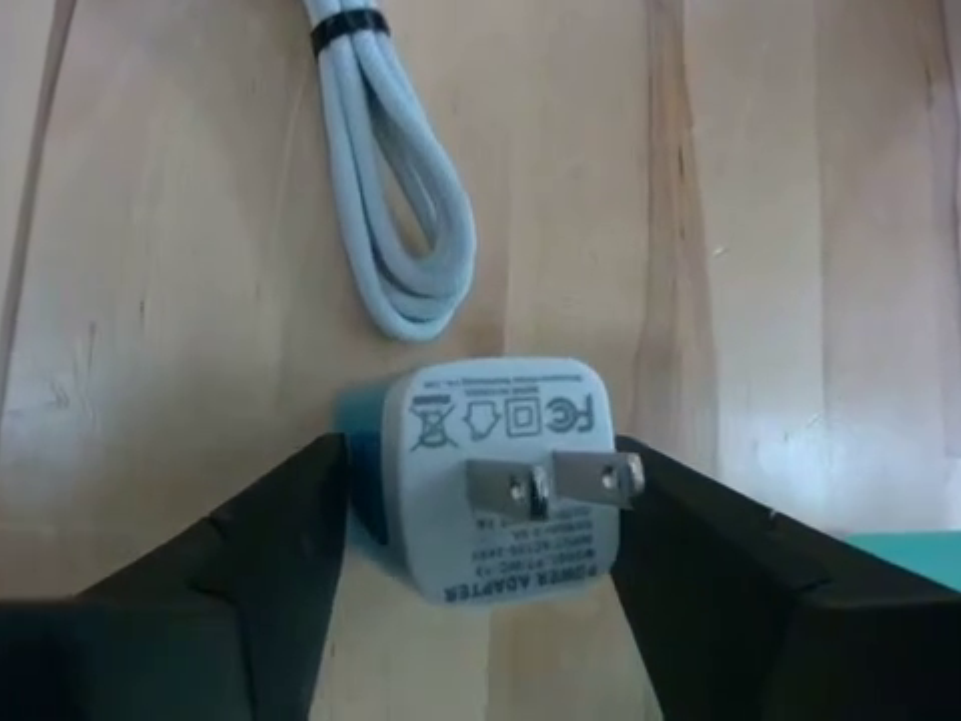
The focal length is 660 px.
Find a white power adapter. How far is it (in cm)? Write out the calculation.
Position in the image: (497, 483)
Edge pixels: (471, 360), (520, 599)
Size in pixels = √((520 − 471)² + (599 − 360)²) = 244 px
Actual size ≈ 3.2 cm
Distance from the camera = focal length × actual size ÷ size in pixels = 660 × 3.2 ÷ 244 = 8.7 cm
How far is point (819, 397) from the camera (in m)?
0.157
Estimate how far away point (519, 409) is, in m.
0.088
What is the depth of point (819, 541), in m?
0.070
